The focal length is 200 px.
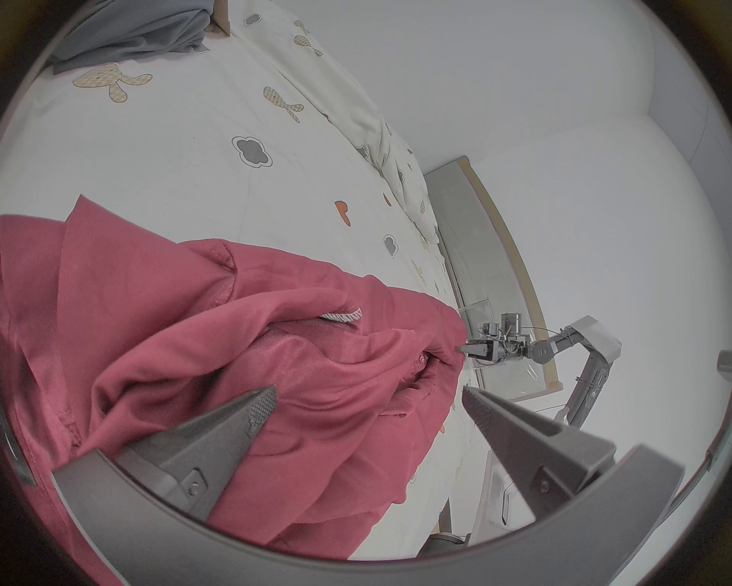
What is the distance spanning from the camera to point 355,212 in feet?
0.990

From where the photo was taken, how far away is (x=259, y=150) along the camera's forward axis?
0.163 metres

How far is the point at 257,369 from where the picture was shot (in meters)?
0.082

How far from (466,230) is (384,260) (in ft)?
3.155

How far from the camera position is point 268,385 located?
8.5 cm

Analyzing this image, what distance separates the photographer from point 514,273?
871mm

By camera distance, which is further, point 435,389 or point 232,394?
point 435,389

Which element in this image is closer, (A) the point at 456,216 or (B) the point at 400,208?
(B) the point at 400,208

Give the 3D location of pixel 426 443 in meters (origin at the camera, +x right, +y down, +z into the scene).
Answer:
(0.077, 0.189, 0.206)

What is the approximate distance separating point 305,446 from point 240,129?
0.275 meters

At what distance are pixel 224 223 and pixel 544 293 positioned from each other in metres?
1.330

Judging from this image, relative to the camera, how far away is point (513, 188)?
40.55 inches

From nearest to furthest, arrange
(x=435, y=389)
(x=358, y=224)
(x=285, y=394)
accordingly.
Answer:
(x=285, y=394), (x=435, y=389), (x=358, y=224)

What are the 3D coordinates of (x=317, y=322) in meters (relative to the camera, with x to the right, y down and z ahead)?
(-0.027, 0.016, 0.110)

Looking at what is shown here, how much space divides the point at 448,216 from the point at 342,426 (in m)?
1.285

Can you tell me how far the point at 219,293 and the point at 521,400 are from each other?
3.795ft

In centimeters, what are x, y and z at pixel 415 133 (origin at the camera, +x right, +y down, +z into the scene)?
(28.4, -90.8, 91.0)

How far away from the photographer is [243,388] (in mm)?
77

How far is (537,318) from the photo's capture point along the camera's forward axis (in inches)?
31.44

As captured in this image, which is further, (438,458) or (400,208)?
(400,208)

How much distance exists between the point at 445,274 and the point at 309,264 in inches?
36.12

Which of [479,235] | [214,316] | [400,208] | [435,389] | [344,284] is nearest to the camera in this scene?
[214,316]

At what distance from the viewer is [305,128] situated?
0.848 feet
